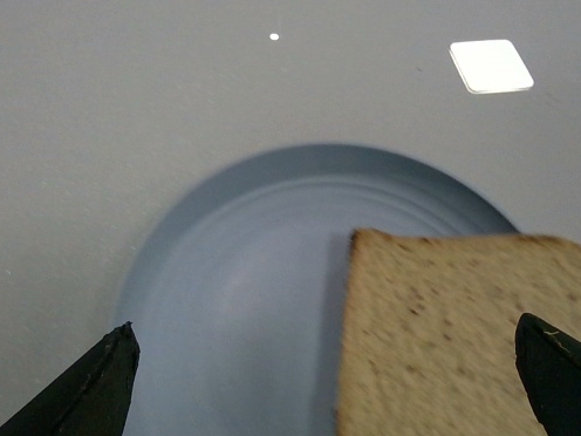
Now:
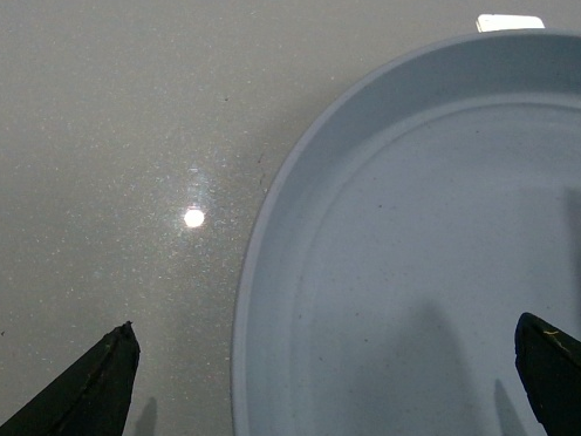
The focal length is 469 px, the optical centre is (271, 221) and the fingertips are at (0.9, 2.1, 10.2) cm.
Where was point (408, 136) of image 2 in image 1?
[234, 211]
